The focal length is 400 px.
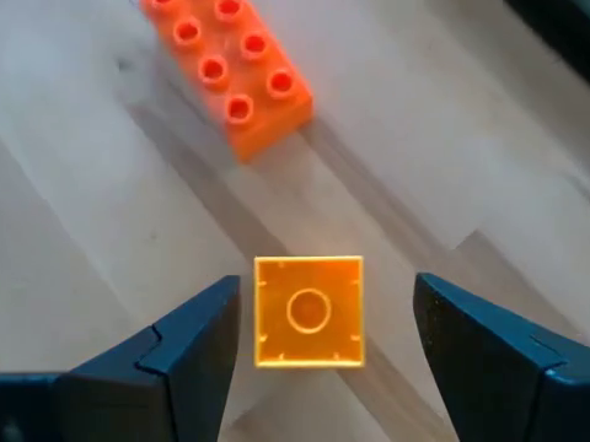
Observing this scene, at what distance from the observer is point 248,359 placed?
13.6 cm

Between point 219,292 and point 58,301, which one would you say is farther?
point 58,301

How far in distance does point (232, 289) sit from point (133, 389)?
47mm

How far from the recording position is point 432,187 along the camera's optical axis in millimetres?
145

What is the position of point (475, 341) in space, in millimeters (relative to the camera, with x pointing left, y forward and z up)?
(-35, 76, -23)

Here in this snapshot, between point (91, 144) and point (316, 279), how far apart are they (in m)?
0.10

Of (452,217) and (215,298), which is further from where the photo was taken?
(452,217)

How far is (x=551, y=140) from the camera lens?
0.15 meters

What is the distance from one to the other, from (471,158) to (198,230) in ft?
0.34

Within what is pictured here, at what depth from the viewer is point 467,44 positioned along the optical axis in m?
0.15

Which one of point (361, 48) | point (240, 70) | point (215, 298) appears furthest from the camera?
point (361, 48)

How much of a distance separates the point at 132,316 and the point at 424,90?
0.442 feet

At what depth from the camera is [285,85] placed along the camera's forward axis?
13.2 centimetres

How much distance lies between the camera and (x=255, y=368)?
136 mm

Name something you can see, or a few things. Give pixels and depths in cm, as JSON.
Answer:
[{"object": "orange-red eight-stud plastic brick", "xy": [230, 71], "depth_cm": 13.2}]

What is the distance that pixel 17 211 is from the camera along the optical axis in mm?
144

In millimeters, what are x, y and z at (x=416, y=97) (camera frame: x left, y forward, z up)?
(-46, 150, 46)

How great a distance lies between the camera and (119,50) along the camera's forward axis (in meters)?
0.15
